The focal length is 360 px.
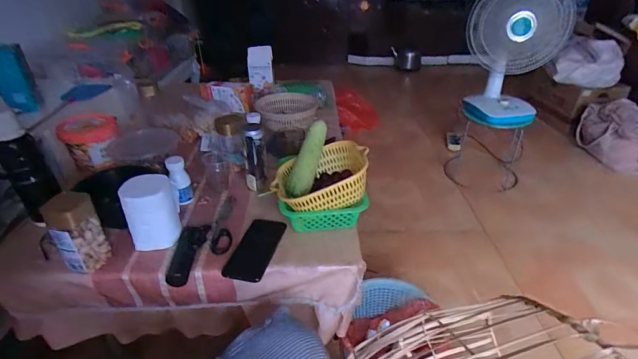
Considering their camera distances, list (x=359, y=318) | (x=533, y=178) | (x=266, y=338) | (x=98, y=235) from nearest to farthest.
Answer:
(x=266, y=338) → (x=98, y=235) → (x=359, y=318) → (x=533, y=178)

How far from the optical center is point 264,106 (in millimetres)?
1265

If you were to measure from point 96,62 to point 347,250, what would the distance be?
1212 mm

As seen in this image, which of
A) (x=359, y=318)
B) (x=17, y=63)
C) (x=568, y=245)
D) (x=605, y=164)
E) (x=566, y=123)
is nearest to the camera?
(x=359, y=318)

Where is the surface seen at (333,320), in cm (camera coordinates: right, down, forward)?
(2.9, 27.7, 71.1)

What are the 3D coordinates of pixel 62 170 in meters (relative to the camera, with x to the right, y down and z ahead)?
(-0.690, -0.024, 0.969)

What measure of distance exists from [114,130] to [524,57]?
141.6 cm

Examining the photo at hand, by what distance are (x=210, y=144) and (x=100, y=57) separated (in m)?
0.686

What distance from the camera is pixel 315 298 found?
2.306ft

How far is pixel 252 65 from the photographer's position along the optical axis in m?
1.422

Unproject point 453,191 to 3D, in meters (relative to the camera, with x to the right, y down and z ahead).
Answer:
(0.609, 0.052, 1.624)

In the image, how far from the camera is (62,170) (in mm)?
969

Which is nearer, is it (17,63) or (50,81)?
(17,63)

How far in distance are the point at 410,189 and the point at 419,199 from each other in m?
0.106

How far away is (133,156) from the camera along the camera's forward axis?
917 mm

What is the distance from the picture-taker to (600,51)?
179.7 centimetres

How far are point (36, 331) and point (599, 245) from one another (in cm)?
162.4

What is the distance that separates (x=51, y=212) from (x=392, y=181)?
5.232 ft

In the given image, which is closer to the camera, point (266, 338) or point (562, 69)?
point (266, 338)

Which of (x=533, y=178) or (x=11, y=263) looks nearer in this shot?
(x=11, y=263)

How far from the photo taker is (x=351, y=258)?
2.250 ft

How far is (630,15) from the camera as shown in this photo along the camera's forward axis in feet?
6.189

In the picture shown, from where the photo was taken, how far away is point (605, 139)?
1.712 meters
